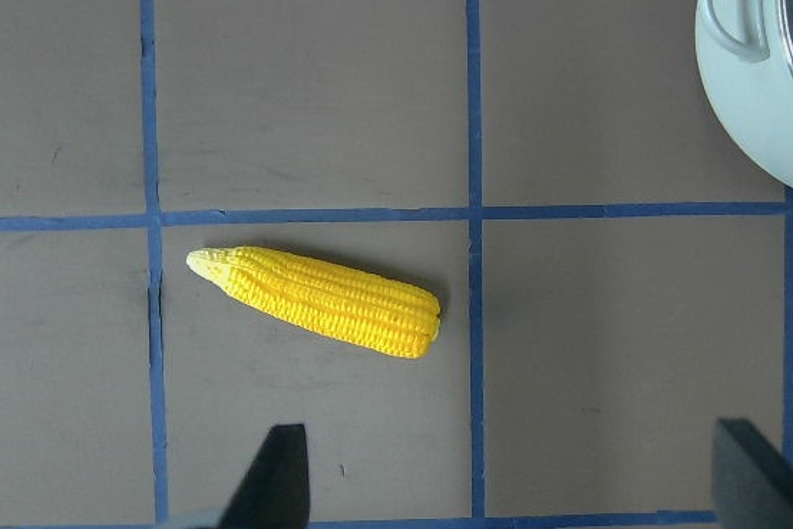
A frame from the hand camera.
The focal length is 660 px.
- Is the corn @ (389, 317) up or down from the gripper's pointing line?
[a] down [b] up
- [a] down
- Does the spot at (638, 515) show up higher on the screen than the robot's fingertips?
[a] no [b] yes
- [a] no
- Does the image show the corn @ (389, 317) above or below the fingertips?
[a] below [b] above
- [b] above
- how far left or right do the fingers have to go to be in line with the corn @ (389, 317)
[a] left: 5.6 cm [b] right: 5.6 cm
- [a] left: 5.6 cm
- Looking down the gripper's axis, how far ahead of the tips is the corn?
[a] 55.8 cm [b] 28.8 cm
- [b] 28.8 cm
